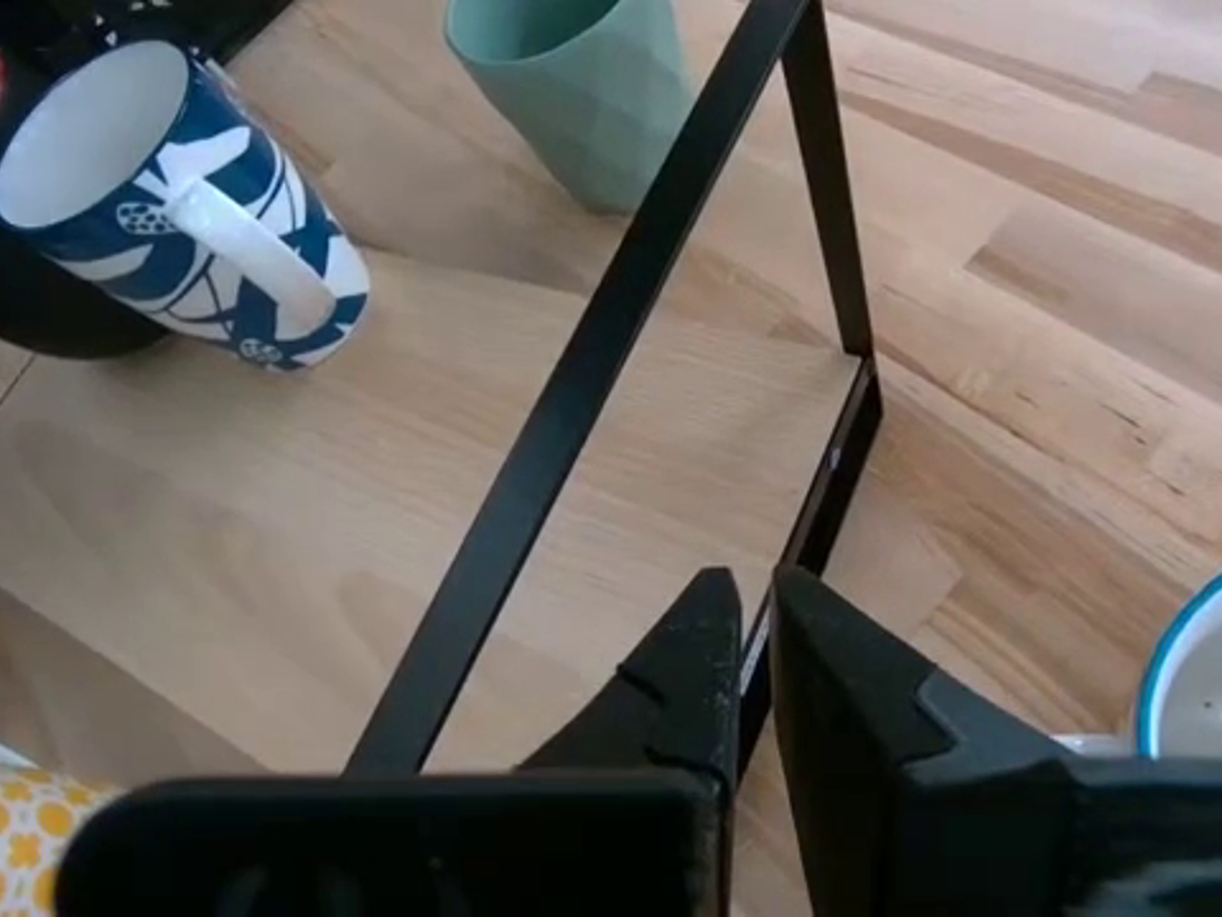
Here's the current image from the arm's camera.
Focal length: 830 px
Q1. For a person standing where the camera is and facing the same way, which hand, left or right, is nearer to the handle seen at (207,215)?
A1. Left

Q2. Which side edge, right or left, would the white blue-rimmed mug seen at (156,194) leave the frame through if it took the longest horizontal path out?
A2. Right

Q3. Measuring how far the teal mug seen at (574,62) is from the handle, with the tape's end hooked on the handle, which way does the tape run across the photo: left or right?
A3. Right

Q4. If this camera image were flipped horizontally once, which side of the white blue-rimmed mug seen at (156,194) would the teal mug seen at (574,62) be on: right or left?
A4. Left

